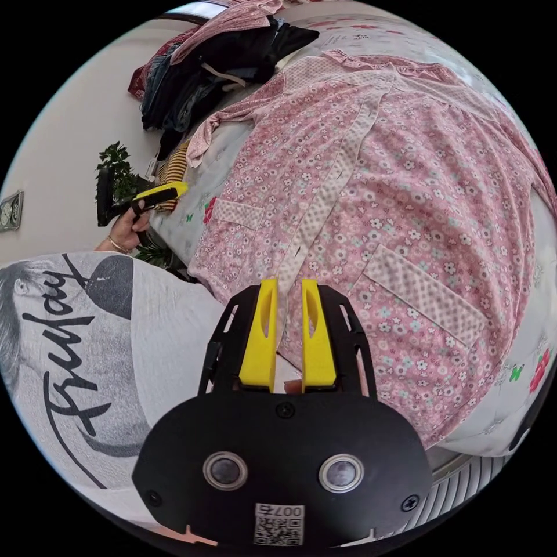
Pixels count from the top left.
**distance camera the spot at pixel <299, 246>
Roughly is fine.**
That's 8 inches.

**Please compute the straight-line distance between the spot at pixel <177, 178> and the spot at pixel <192, 209>. Roughly is fine.**
It's about 9 inches.

**the depth at the spot at pixel <354, 172>? Roughly is fine.**
6 inches or so.

**how much farther is the spot at pixel <177, 178> compared to the spot at pixel <293, 254>
Roughly is fine.**
10 inches farther.

